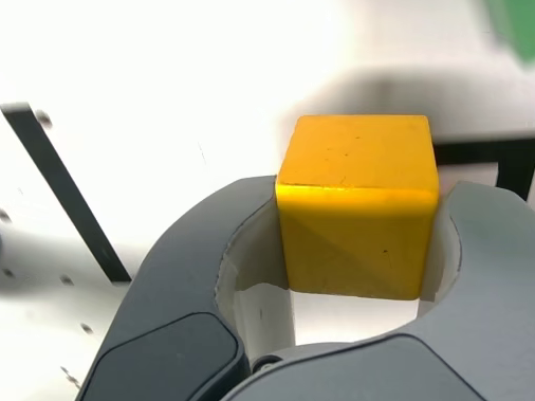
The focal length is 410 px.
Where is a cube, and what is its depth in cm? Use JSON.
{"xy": [360, 202], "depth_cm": 10.4}
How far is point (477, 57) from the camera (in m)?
0.181
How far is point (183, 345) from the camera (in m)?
0.072
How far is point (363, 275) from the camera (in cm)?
11.8
